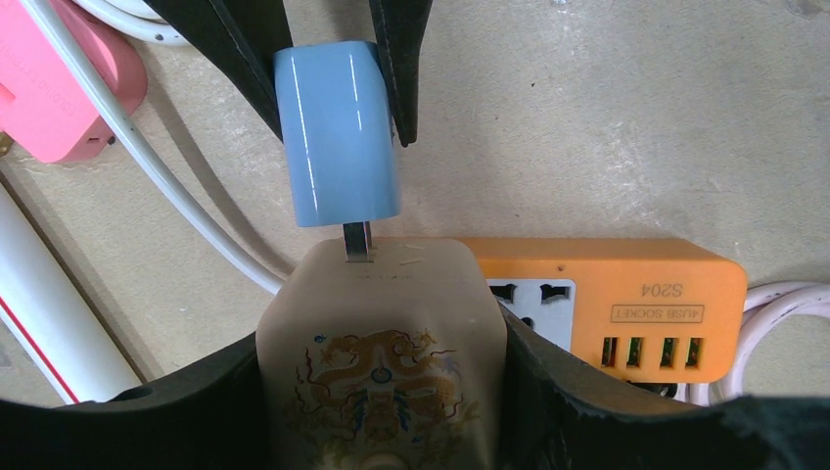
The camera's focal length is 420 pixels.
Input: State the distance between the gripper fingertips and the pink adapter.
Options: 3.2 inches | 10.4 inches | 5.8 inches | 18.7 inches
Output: 5.8 inches
